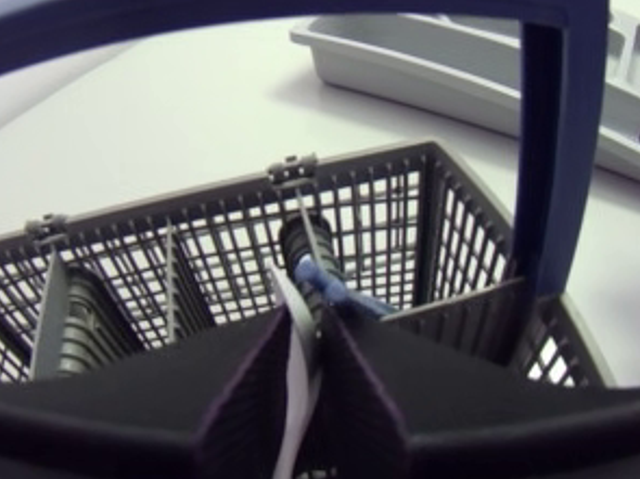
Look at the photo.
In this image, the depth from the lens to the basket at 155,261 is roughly 189 millimetres.
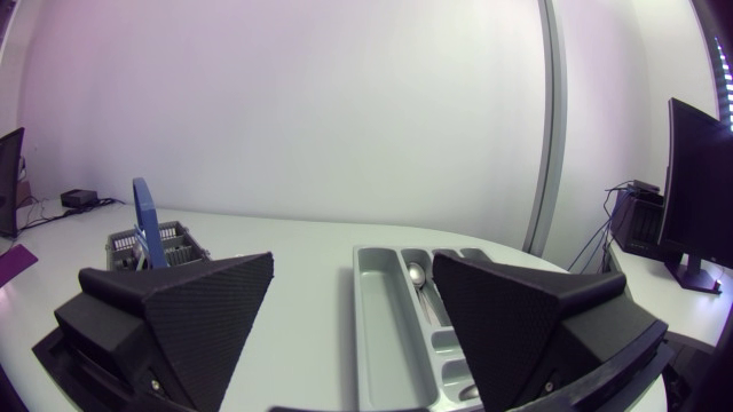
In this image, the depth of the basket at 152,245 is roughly 201 millimetres.
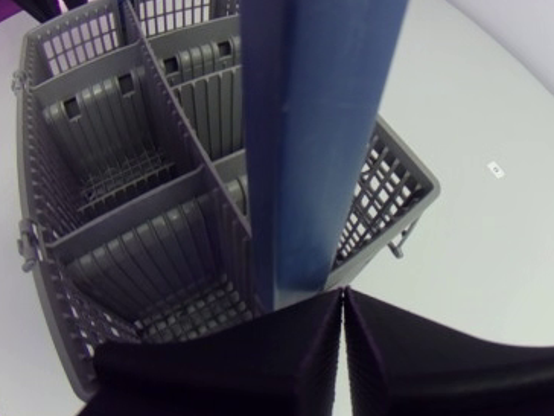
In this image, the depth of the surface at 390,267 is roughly 236 millimetres.
